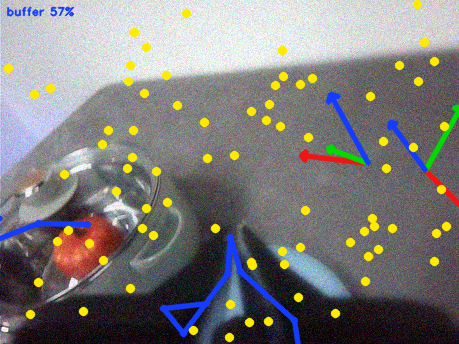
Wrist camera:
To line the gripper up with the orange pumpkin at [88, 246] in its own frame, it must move 0.14 m down.
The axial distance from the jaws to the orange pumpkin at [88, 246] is 0.19 m.
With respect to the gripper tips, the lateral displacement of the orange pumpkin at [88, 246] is 0.16 m left.
